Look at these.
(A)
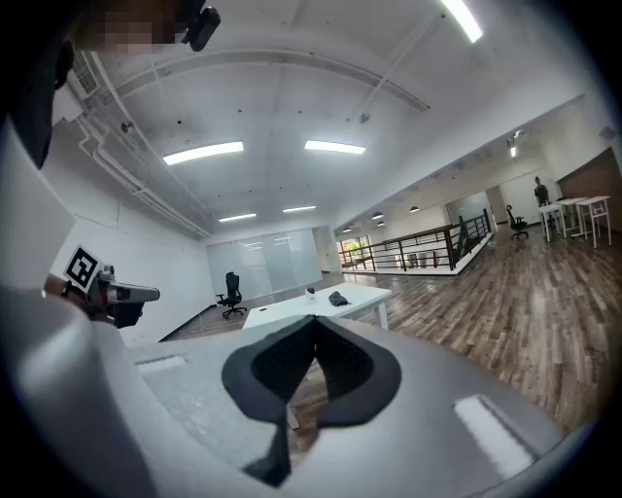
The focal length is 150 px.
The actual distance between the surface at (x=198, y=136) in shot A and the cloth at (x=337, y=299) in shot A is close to 3.3 metres.
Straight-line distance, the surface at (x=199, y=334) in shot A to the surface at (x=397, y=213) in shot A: 6.9 metres.
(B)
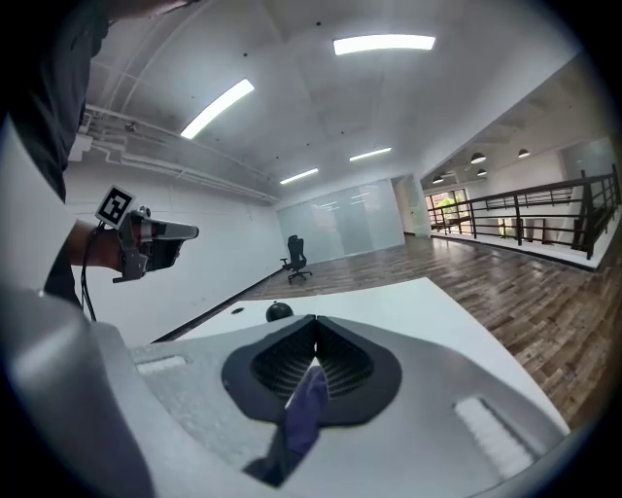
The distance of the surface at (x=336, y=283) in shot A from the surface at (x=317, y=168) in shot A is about 3.5 metres.
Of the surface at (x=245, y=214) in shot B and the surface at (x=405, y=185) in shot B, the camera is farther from the surface at (x=405, y=185) in shot B.
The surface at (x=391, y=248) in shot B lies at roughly 4.1 metres from the camera.
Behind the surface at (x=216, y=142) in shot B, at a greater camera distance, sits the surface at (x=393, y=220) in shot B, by 1.8 metres.
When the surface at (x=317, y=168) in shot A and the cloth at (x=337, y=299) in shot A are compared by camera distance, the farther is the surface at (x=317, y=168) in shot A.
